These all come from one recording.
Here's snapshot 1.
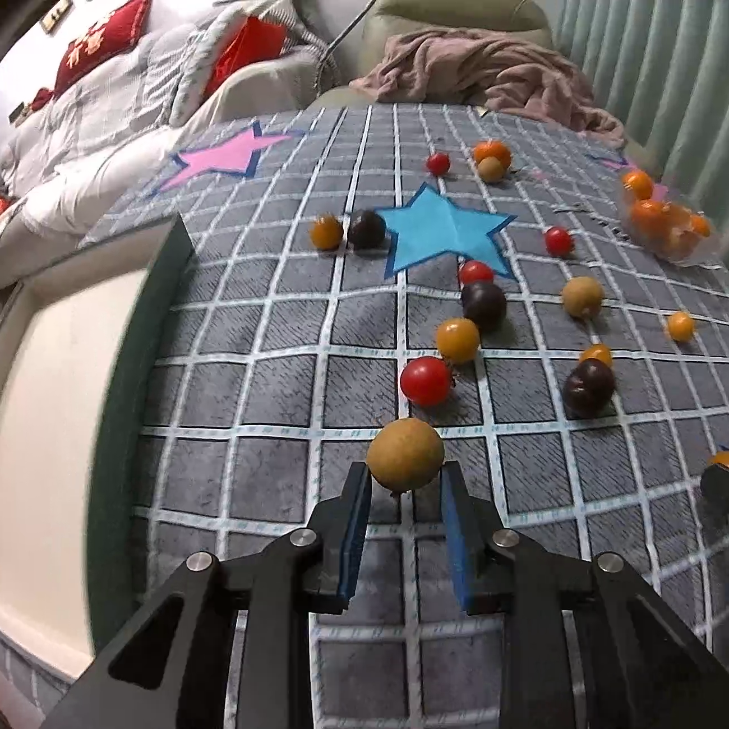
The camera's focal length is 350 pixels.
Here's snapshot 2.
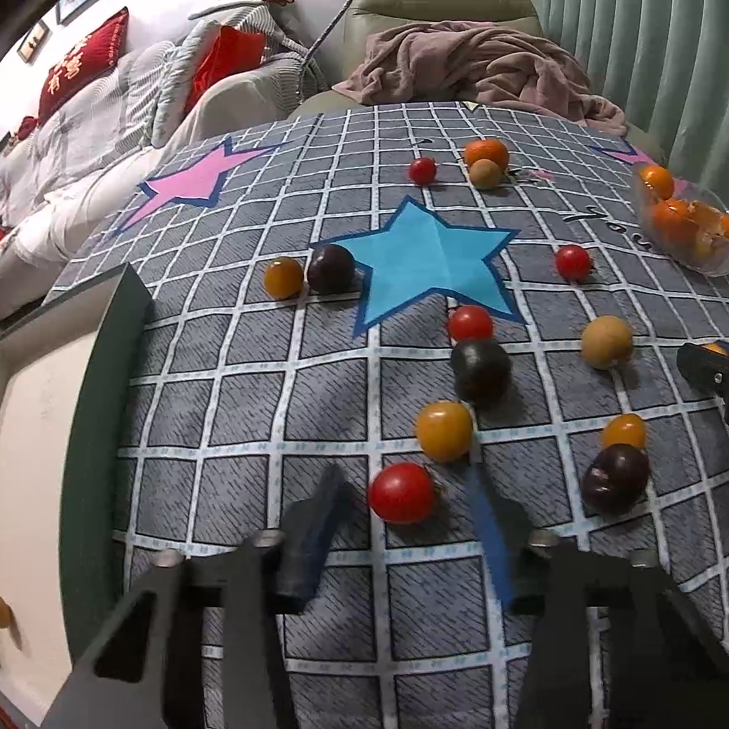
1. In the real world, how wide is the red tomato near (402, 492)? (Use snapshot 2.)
Roughly 2.2 cm.
